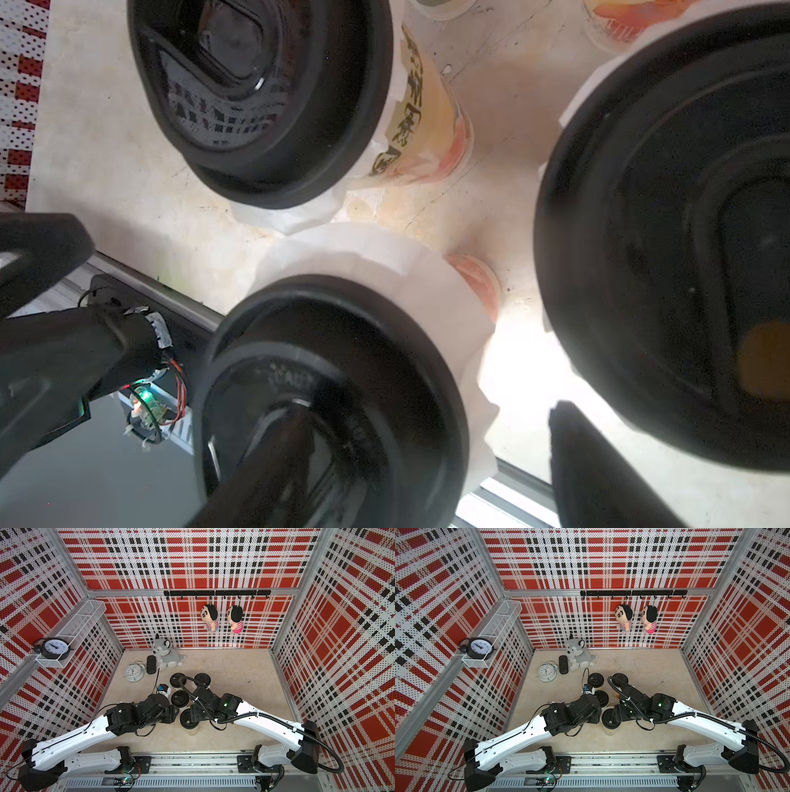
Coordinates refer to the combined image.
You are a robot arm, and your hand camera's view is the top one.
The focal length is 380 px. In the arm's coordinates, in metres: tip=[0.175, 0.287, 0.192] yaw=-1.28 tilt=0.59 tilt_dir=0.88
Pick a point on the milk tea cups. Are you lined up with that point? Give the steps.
Milk tea cups: pixel (411, 125)
Where the gripper would land: (519, 306)
Gap right in the image ~ -0.026 m
Gap up in the image ~ 0.089 m
Image right, in the arm's axes = (cos(yaw), sin(yaw)) = (cos(-1.28), sin(-1.28)) = (0.287, -0.958)
Image up, in the arm's axes = (-sin(yaw), cos(yaw)) = (0.958, 0.287)
Move = gap right * image right + gap up * image up = -0.026 * (0.287, -0.958) + 0.089 * (0.958, 0.287) = (0.078, 0.050) m
Goal = tip + move = (0.175, 0.287) + (0.078, 0.050) = (0.253, 0.337) m
Length of the move = sqrt(0.078**2 + 0.050**2) = 0.093 m
Lined up (within 0.02 m)? 0.093 >= 0.02, so no
